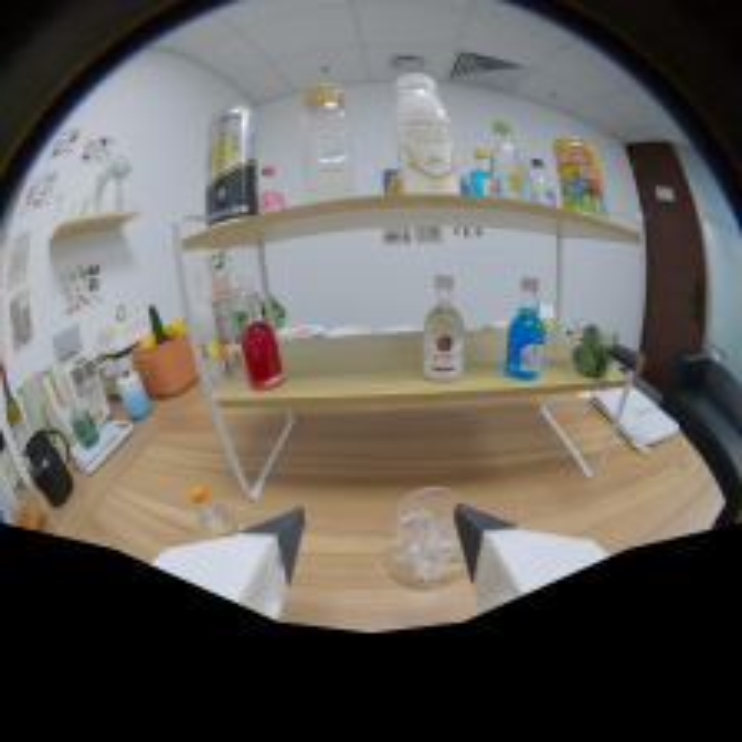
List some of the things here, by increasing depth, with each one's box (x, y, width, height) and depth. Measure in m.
1. white bottle: [490, 123, 33, 76], 0.184 m
2. glass jar with cork lid: [301, 83, 53, 119], 0.186 m
3. black beverage can: [205, 106, 53, 119], 0.198 m
4. clear glass cup: [398, 487, 62, 96], 0.206 m
5. small bottle with orange cap: [189, 484, 46, 53], 0.232 m
6. blue liquid bottle: [504, 278, 43, 103], 0.244 m
7. white bottle: [424, 275, 40, 106], 0.251 m
8. white bottle: [530, 159, 26, 46], 0.262 m
9. red liquid bottle: [242, 308, 43, 83], 0.269 m
10. blue liquid bottle: [470, 149, 24, 46], 0.277 m
11. two-tier wooden shelf: [172, 195, 467, 305], 0.316 m

